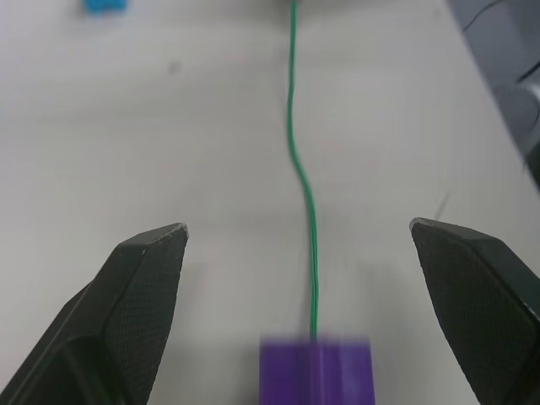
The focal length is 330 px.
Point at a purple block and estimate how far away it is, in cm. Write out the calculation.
Position in the image: (300, 373)
Opposite edges: (260, 372), (371, 372)
Size in the image = 371 - 260 = 111 px
True size ≈ 3.0 cm
Depth = focal length * true size / size in the image = 330 * 3.0 / 111 = 8.9 cm
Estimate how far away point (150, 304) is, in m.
0.07
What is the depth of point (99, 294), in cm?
6.1
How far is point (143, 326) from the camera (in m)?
0.07
